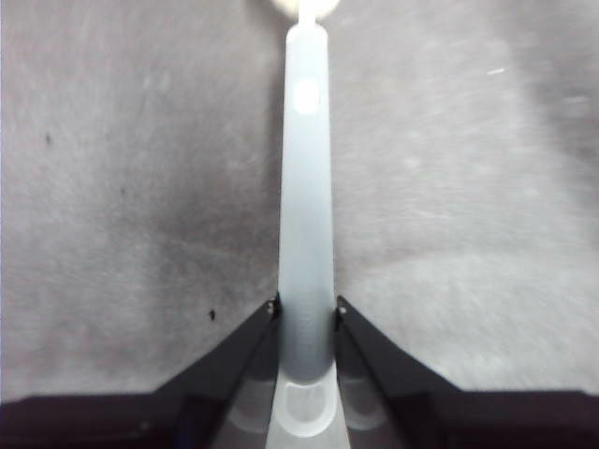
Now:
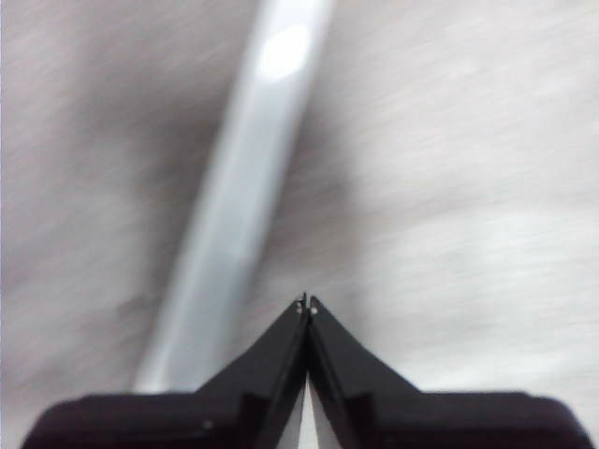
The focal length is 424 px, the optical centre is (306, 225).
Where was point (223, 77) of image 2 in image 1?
[265, 169]
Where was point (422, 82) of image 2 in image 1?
[396, 169]
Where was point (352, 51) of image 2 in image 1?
[347, 150]
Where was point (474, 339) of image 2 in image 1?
[441, 344]
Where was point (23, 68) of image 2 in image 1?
[143, 167]
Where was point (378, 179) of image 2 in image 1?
[368, 233]
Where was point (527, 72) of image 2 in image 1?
[469, 160]
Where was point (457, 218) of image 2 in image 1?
[424, 259]
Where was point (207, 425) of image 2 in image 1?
on the gripper
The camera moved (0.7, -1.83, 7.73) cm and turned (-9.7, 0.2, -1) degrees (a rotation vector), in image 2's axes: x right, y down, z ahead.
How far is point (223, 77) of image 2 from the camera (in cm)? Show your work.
Same point in image 1: (265, 169)
Lens distortion: small
Corrected for the turn = (265, 169) rotated by (9.7, -0.2, 1) degrees = (264, 93)
Parallax in x = 264 − 223 = 41 px
Pixels from centre = 264 − 306 = -42 px
Depth = (focal length × move right − pixels from centre × move ahead) / parallax = (424 × 0.7 − (-42) × 7.73) / 41 = (296.8 − (-324.66)) / 41 = 621.46 / 41 = 15.2 cm
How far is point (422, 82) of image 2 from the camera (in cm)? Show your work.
Same point in image 1: (396, 169)
Lens distortion: small
Corrected for the turn = (396, 169) rotated by (9.7, -0.2, 1) degrees = (399, 95)
Parallax in x = 399 − 422 = -23 px
Pixels from centre = 399 − 306 = 93 px
Depth = (focal length × move right − pixels from centre × move ahead) / parallax = (424 × 0.7 − 93 × 7.73) / (-23) = (296.8 − 718.89) / (-23) = -422.09 / (-23) = 18.4 cm
